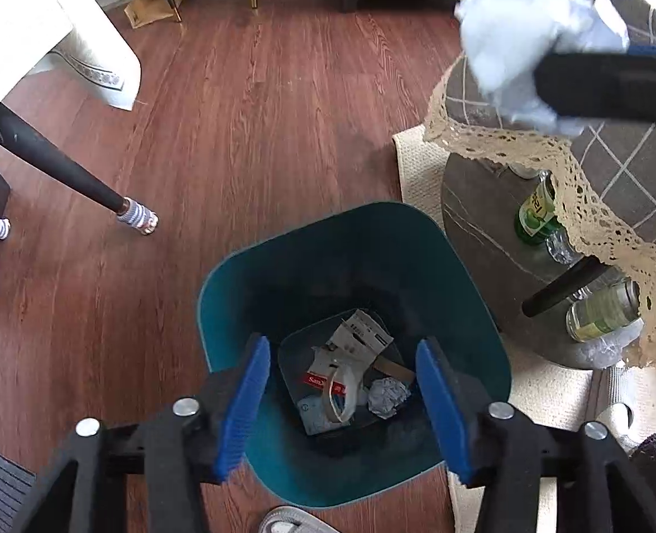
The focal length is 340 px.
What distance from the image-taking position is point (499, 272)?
43.3 centimetres

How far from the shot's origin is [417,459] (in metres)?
0.250

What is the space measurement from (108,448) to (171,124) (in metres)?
0.830

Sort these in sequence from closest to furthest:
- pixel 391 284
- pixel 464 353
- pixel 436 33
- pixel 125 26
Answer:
1. pixel 464 353
2. pixel 391 284
3. pixel 436 33
4. pixel 125 26

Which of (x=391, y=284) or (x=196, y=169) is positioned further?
(x=196, y=169)

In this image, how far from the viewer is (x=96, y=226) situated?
0.621m

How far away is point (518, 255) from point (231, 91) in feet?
2.430

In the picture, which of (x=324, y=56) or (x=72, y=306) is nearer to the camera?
(x=72, y=306)

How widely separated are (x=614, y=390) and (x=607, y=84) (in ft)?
2.258

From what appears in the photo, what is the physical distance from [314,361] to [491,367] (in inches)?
11.32

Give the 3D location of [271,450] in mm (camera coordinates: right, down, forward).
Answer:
(-54, 172, 285)

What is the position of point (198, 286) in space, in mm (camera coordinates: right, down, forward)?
(-226, 36, 571)

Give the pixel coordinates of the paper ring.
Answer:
(340,393)

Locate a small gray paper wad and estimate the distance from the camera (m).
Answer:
[388, 396], 0.469 m

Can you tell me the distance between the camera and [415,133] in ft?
2.077

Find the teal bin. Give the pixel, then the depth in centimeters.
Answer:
[243, 276], 31.1 centimeters

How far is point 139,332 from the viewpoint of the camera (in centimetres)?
53.9

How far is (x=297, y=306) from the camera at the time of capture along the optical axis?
455 mm

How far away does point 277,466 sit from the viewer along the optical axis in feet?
0.869

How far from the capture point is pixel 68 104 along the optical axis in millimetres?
804
